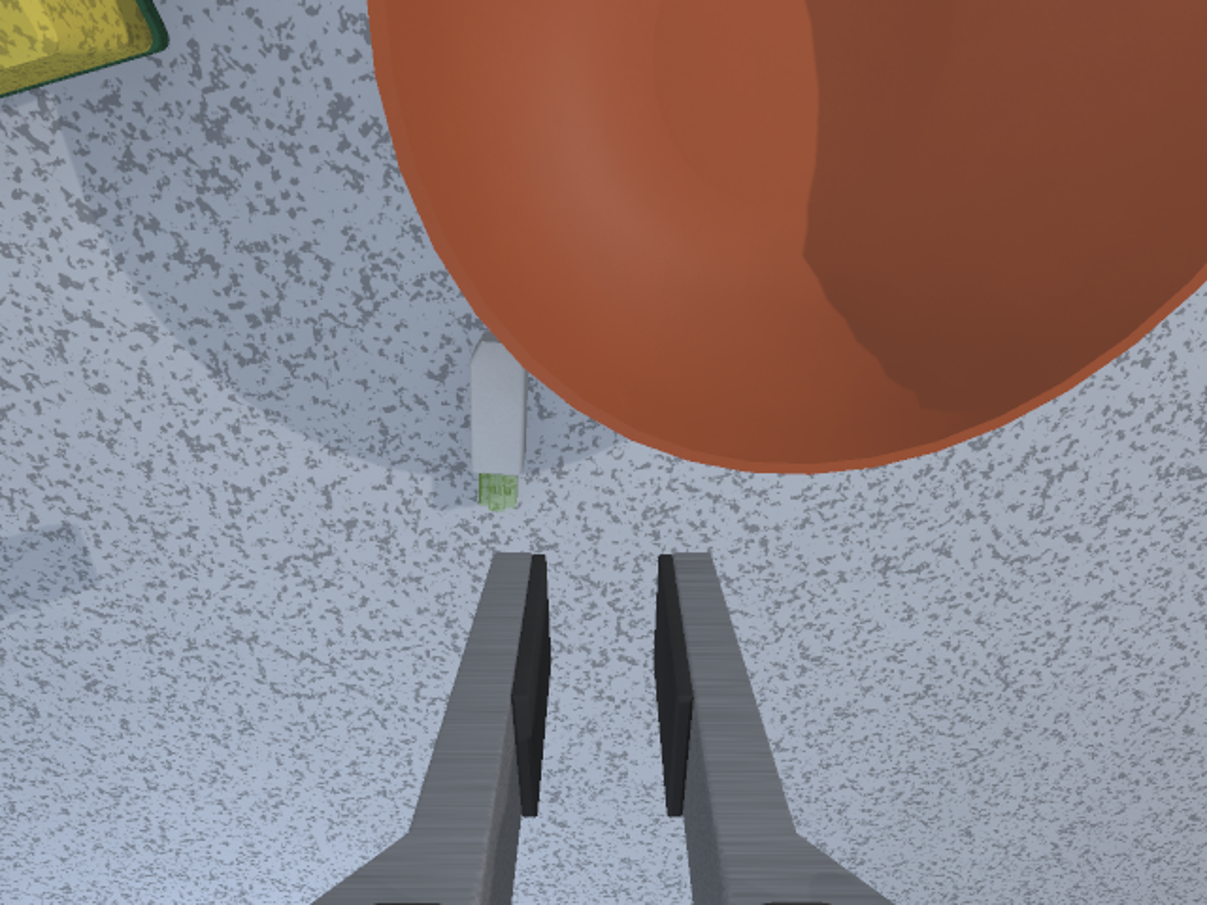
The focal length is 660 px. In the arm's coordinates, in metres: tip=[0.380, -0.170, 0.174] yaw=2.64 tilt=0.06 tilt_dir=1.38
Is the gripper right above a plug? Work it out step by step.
Plug: pixel (496, 421)
Where the gripper would land: (595, 353)
Gap right in the image ≈ -0.029 m
Gap up in the image ≈ -0.015 m
Image right, in the arm's axes = (cos(yaw), sin(yaw)) = (cos(2.64), sin(2.64)) = (-0.877, 0.481)
Image up, in the arm's axes = (-sin(yaw), cos(yaw)) = (-0.481, -0.877)
Move = gap right * image right + gap up * image up = -0.029 * (-0.877, 0.481) + (-0.015) * (-0.481, -0.877) = (0.033, -0.001) m
New position = tip + move = (0.380, -0.170) + (0.033, -0.001) = (0.413, -0.171) m
Distance to move = sqrt(0.033^2 + (-0.001)^2) = 0.033 m
Lined up (within 0.02 m)? 0.033 >= 0.02, so no
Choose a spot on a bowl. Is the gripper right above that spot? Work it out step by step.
Bowl: pixel (806, 206)
Where the gripper would land: (595, 353)
Gap right in the image ≈ 0.054 m
Gap up in the image ≈ 0.042 m
Image right, in the arm's axes = (cos(yaw), sin(yaw)) = (cos(2.64), sin(2.64)) = (-0.877, 0.481)
Image up, in the arm's axes = (-sin(yaw), cos(yaw)) = (-0.481, -0.877)
Move = gap right * image right + gap up * image up = 0.054 * (-0.877, 0.481) + 0.042 * (-0.481, -0.877) = (-0.068, -0.011) m
New position = tip + move = (0.380, -0.170) + (-0.068, -0.011) = (0.312, -0.181) m
Distance to move = sqrt((-0.068)^2 + (-0.011)^2) = 0.069 m
Lined up (within 0.02 m)? 0.069 >= 0.02, so no
